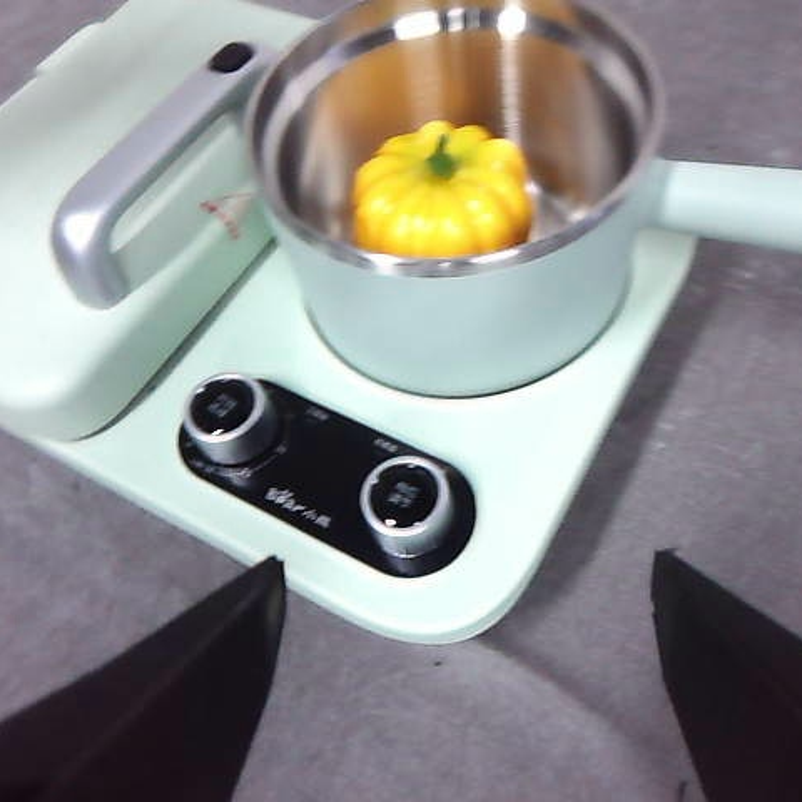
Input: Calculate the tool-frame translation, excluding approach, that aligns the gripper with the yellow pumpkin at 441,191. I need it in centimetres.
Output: 1.0 centimetres to the left / 3.9 centimetres up.
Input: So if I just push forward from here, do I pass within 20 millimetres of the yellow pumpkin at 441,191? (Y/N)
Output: N
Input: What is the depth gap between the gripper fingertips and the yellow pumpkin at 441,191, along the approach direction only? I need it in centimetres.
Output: Approx. 21.9 centimetres.
